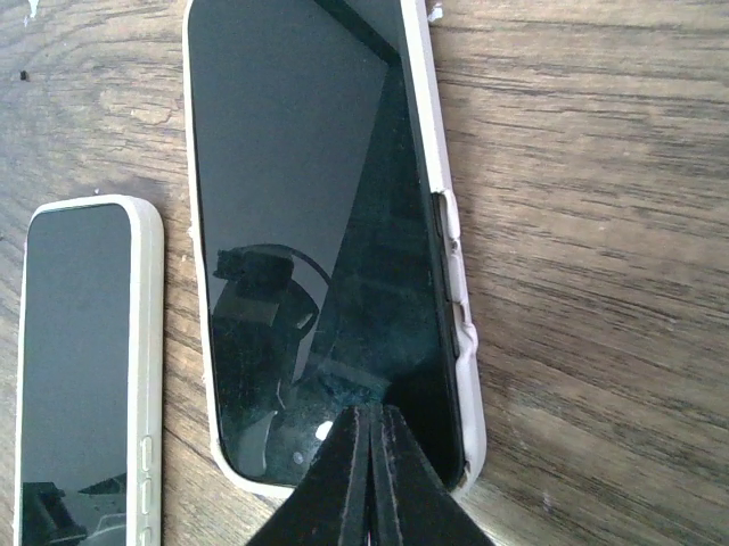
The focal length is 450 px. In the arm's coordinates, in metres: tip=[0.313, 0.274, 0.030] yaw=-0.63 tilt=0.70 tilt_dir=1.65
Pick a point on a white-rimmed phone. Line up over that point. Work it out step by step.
White-rimmed phone: pixel (89, 340)
Spot straight below the gripper: (403, 415)
Gap right in the picture ≈ -0.114 m
Gap up in the picture ≈ 0.014 m
Picture right, in the arm's axes = (cos(yaw), sin(yaw)) = (cos(-0.63), sin(-0.63)) = (0.808, -0.589)
Picture up, in the arm's axes = (-sin(yaw), cos(yaw)) = (0.589, 0.808)
Move = gap right * picture right + gap up * picture up = -0.114 * (0.808, -0.589) + 0.014 * (0.589, 0.808) = (-0.084, 0.078) m
Target = tip + move = (0.313, 0.274) + (-0.084, 0.078) = (0.229, 0.352) m
Length of the move = sqrt((-0.084)^2 + 0.078^2) = 0.115 m
Lined up before moving (within 0.02 m)? 0.115 >= 0.02, so no
